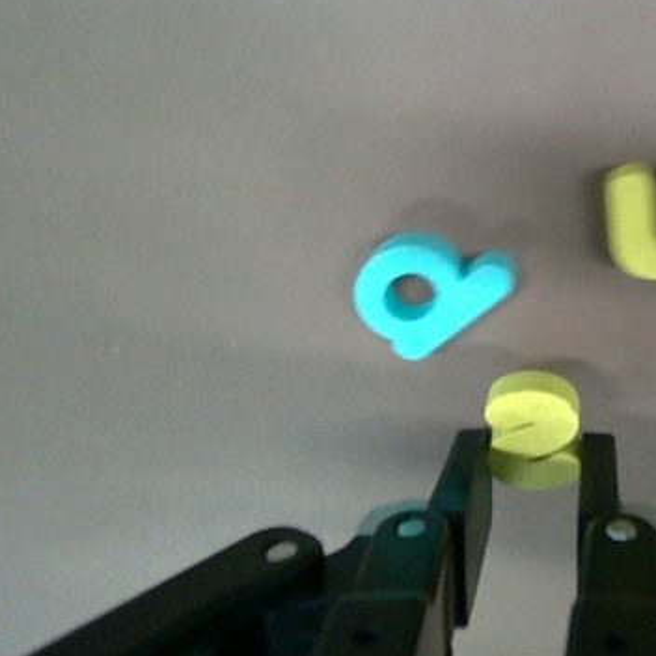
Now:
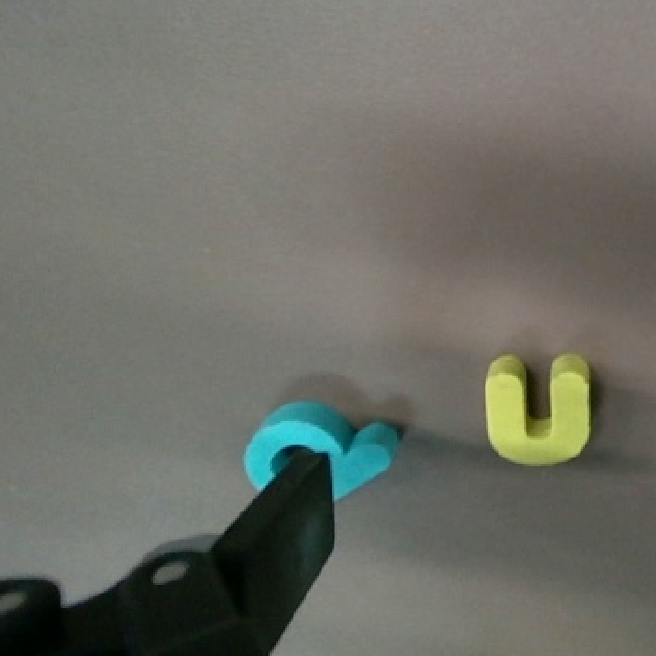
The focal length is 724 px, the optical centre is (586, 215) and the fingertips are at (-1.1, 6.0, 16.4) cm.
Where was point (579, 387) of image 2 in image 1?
out of view
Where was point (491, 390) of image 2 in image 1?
[615, 195]
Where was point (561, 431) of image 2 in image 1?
out of view
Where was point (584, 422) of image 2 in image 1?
out of view
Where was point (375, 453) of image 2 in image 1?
[495, 277]
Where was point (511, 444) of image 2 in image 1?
[644, 257]
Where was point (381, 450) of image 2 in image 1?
[500, 273]
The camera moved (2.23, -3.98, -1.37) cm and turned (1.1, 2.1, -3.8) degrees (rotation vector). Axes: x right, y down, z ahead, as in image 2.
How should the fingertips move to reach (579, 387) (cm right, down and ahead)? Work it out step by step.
Same point in image 1: out of view, so can't triangulate
Depth by eye: about 16.0 cm
Right of the camera = (x - centre x) * depth / focal length = (579 - 586) * 16.0 / 724 = -0.2 cm
Down from the camera = (y - centre y) * depth / focal length = (387 - 215) * 16.0 / 724 = 3.8 cm
From the fingertips = (right, down, depth) - fingertips = (-0.2, 3.8, 16.0) - (-1.1, 6.0, 16.4) = (0.9, -2.2, -0.4) cm
Would closing now pinch that exact spot? no
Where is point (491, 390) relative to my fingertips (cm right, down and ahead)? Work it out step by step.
Same point in image 1: (615, 195)
Lens distortion: small
With the camera's turn undone = (615, 195) rotated by (-1.1, -2.1, 3.8) degrees = (589, 210)
Disparity in y = 210 - 390 = -180 px
Pixels from centre = 210 - 215 = -5 px
Depth = (focal length * move down - pixels from centre * move ahead) / disparity = (724 * (-3.98) - (-5) * (-1.37)) / (-180) = (-2881.52 - 6.85) / (-180) = -2888.37 / (-180) = 16.0 cm
Right of the camera = (x - centre x) * depth / focal length = (491 - 586) * 16.0 / 724 = -2.1 cm
Down from the camera = (y - centre y) * depth / focal length = (390 - 215) * 16.0 / 724 = 3.9 cm
From the fingertips = (right, down, depth) - fingertips = (-2.1, 3.9, 16.0) - (-1.1, 6.0, 16.4) = (-1.0, -2.1, -0.4) cm
Would closing now pinch that exact spot? no
